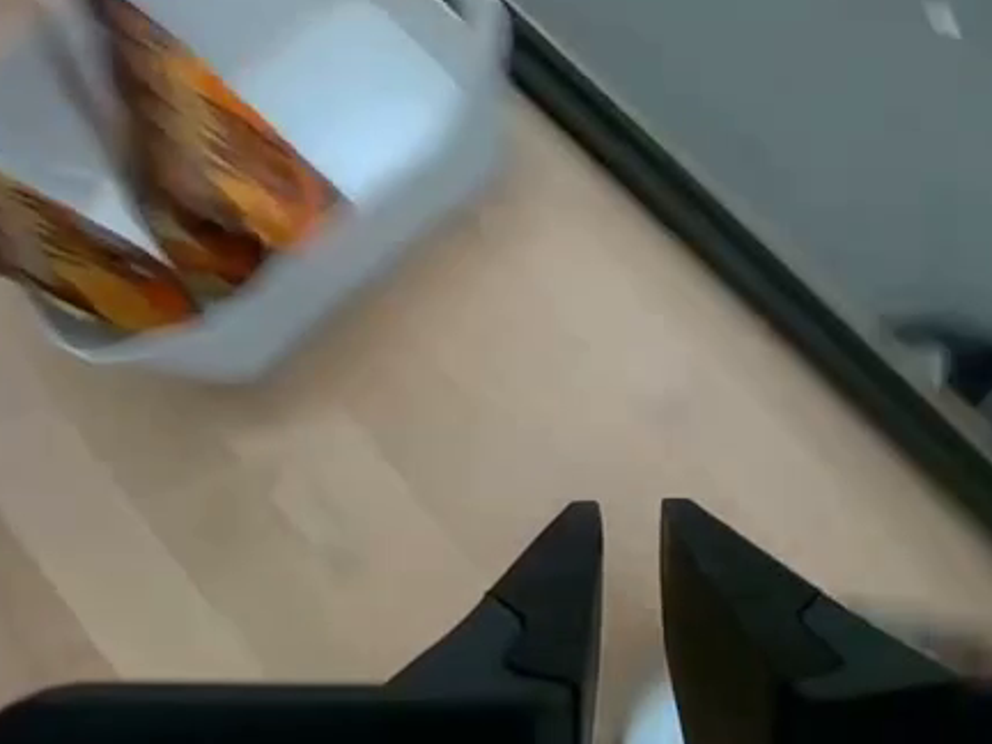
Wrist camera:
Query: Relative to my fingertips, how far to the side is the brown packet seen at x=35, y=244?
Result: Looks like 0.182 metres to the left.
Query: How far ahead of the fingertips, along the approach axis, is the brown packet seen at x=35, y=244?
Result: I'd say 0.148 metres.
